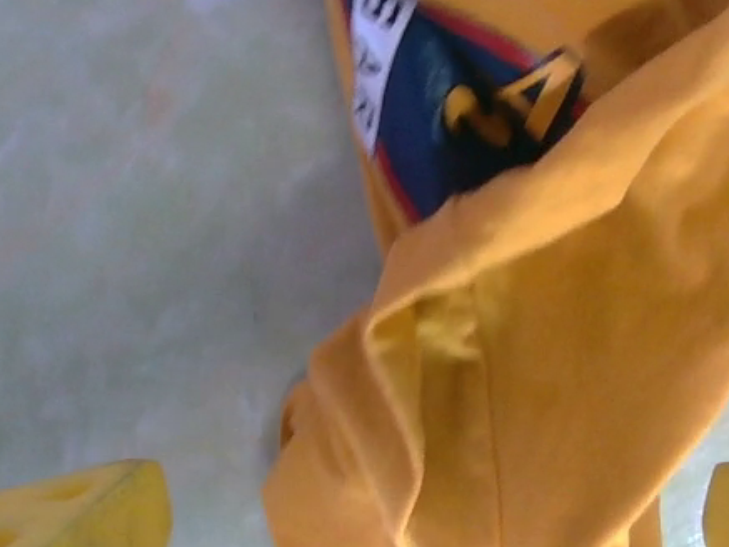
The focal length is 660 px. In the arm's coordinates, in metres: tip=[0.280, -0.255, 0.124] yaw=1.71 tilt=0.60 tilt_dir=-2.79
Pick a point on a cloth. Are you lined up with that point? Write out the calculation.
Cloth: at (561, 401)
Going straight down, the gripper lands at: (475, 389)
Gap right in the picture ≈ 0.021 m
Gap up in the picture ≈ -0.002 m
Picture right, in the arm's axes = (cos(yaw), sin(yaw)) = (cos(1.71), sin(1.71)) = (-0.139, 0.990)
Picture up, in the arm's axes = (-sin(yaw), cos(yaw)) = (-0.990, -0.139)
Move = gap right × picture right + gap up × picture up = 0.021 × (-0.139, 0.990) + (-0.002) × (-0.990, -0.139) = (-0.001, 0.021) m
New position = tip + move = (0.280, -0.255) + (-0.001, 0.021) = (0.279, -0.234) m
Distance to move = √((-0.001)² + 0.021²) = 0.021 m
Lined up (within 0.02 m)? 0.021 ≥ 0.02, so no
